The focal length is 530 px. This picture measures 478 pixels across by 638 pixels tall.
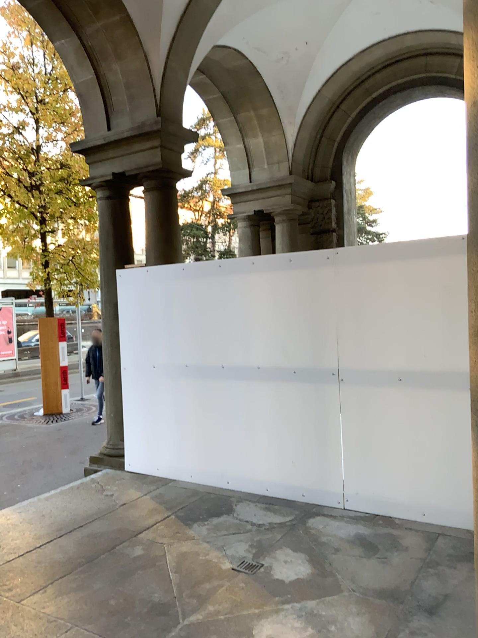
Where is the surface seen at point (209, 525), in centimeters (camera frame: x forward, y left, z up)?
(401, 22, -162)

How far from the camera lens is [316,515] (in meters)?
4.11

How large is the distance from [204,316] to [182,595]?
8.13 ft

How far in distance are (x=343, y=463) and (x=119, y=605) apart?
6.70 feet

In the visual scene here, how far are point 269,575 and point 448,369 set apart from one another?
6.22 ft

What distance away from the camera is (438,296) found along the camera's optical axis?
152 inches

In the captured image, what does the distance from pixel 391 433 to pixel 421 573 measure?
1095mm

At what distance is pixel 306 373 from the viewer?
175 inches

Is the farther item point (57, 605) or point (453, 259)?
point (453, 259)

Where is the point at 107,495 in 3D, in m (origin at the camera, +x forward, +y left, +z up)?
(4.72, 1.17, -1.64)

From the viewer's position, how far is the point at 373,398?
13.6 feet

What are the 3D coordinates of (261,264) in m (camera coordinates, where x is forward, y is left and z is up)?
(4.61, -0.20, 0.42)

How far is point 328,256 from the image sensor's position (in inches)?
169

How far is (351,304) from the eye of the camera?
13.8 ft

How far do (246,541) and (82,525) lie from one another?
1.32 metres

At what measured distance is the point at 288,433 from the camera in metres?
4.53

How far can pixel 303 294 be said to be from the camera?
442 cm

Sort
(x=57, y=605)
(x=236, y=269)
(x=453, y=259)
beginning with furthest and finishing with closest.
(x=236, y=269) → (x=453, y=259) → (x=57, y=605)

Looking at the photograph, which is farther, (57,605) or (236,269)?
(236,269)

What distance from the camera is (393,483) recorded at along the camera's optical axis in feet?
13.3

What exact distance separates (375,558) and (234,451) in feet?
5.67

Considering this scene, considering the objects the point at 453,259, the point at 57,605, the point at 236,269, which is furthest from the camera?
the point at 236,269
